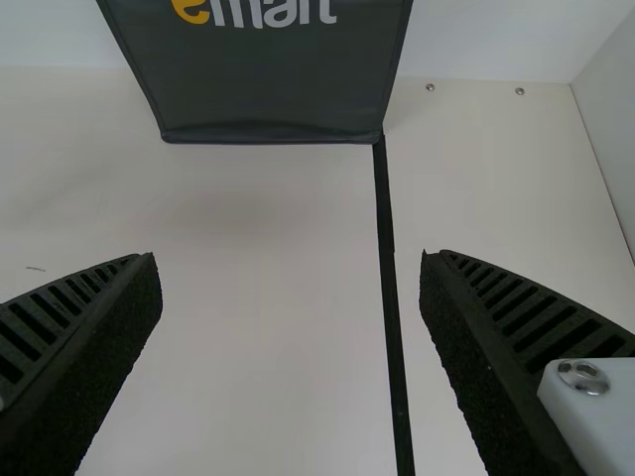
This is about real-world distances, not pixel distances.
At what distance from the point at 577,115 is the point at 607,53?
0.282 ft

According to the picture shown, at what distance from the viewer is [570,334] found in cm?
7.5

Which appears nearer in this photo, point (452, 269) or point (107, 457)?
point (452, 269)

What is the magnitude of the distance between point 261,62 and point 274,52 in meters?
0.021

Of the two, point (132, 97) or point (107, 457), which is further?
point (132, 97)

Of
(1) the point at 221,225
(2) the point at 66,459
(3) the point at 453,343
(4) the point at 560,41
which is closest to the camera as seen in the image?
(2) the point at 66,459

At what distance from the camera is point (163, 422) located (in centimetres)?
38.4

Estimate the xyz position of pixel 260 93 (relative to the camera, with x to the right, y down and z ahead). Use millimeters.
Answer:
(-66, -165, 446)

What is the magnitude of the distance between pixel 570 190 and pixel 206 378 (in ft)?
1.695

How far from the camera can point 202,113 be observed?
1.574 ft

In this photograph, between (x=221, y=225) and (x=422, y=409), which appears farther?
(x=221, y=225)

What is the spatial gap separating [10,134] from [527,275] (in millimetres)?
700

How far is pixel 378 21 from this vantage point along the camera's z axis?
14.59 inches

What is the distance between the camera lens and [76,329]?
0.259ft

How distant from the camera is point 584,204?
20.26 inches

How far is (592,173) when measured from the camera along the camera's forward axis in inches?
21.14

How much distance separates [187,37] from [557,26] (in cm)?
48.1

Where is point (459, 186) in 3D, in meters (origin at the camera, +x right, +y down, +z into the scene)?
(0.188, -0.067, 0.517)

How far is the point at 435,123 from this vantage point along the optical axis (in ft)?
1.839

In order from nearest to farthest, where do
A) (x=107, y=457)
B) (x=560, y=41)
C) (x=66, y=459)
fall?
(x=66, y=459) → (x=107, y=457) → (x=560, y=41)

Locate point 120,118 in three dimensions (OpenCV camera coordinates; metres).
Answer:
(-0.277, -0.167, 0.542)

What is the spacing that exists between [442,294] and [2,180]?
594mm

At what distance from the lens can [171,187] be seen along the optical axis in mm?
498
